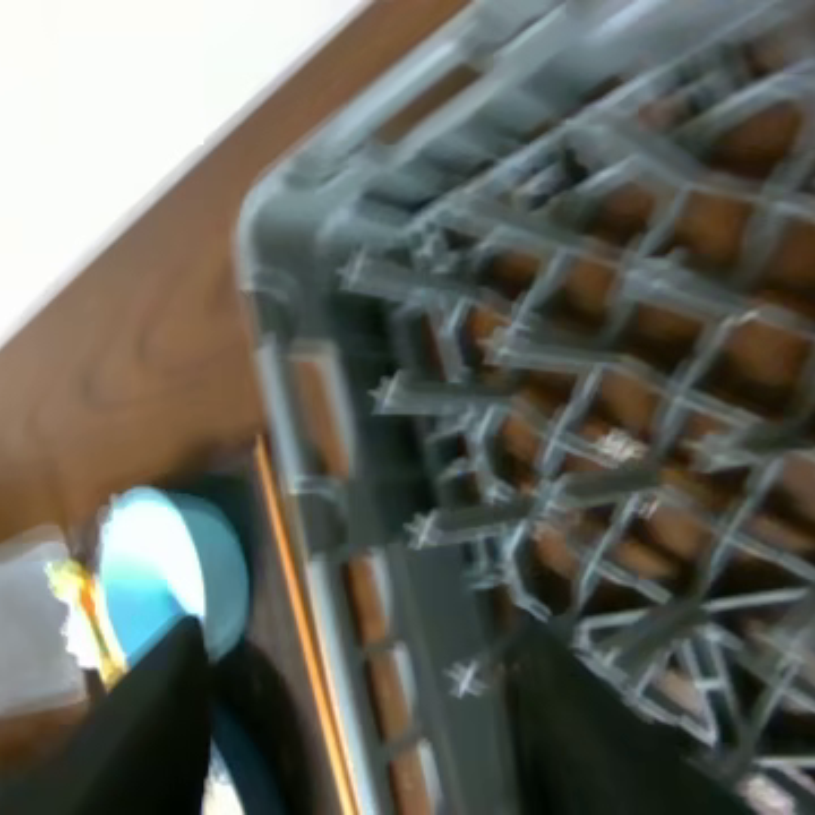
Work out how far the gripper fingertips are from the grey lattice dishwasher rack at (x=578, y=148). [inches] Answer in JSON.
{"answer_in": 11.0}
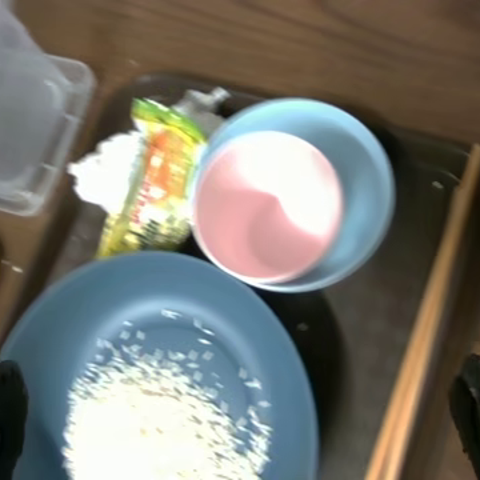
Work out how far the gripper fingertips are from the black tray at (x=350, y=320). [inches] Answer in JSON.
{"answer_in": 7.8}
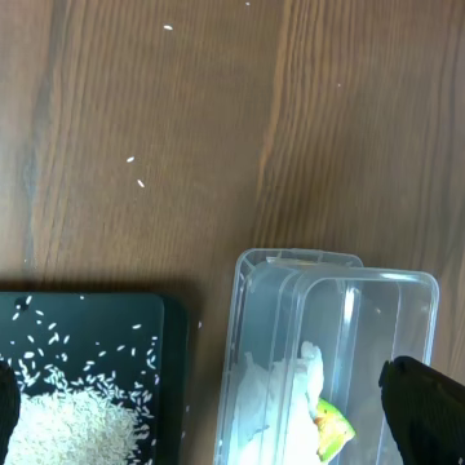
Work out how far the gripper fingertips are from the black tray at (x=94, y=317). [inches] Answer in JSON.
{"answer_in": 10.6}
